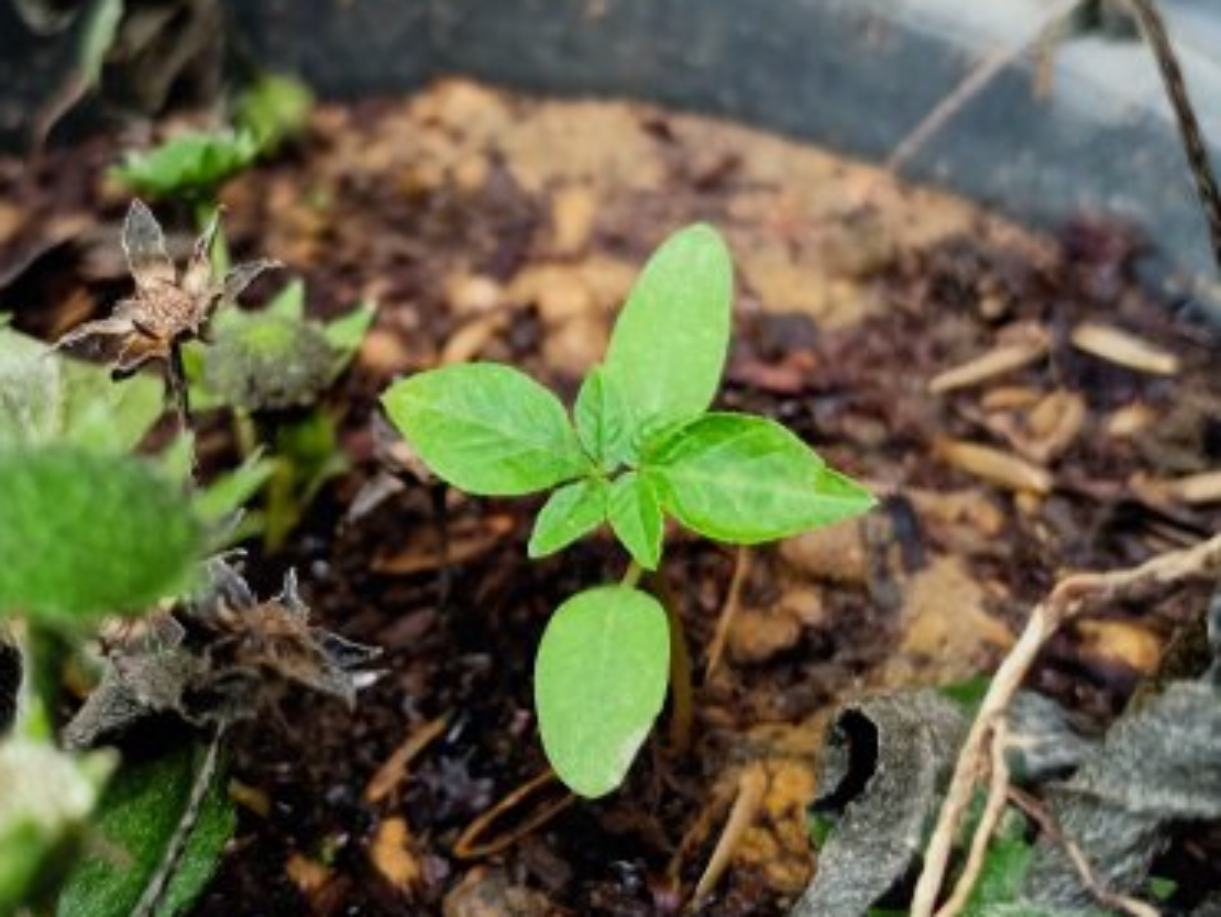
The scene depth at the spot at pixel 542,268 is 293 mm.
From the viewpoint of this photo, the green leaf located at 123,888 is 213 mm away.
The scene depth at the young leaf pair is 214 mm.
As far as I can tell, the spot at pixel 298,258 is 296 mm from the camera.
Measured from the camera, the spot at pixel 153,14 is 283 mm away.
The scene depth at the spot at pixel 1103,529 is 253 mm.
